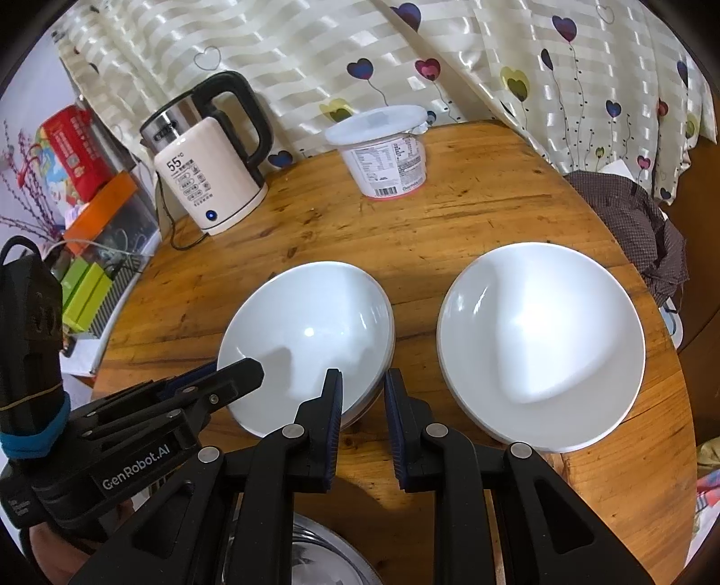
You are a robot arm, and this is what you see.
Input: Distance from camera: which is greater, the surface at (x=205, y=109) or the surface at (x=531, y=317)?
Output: That would be the surface at (x=205, y=109).
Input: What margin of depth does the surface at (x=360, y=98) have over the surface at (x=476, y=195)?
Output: by 15.3 centimeters
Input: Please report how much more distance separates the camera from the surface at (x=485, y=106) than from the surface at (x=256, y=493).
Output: 33.6 centimeters.
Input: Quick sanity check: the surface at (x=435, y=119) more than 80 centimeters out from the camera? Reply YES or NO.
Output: NO
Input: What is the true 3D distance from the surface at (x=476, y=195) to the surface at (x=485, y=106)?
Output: They're about 31.2 centimeters apart.
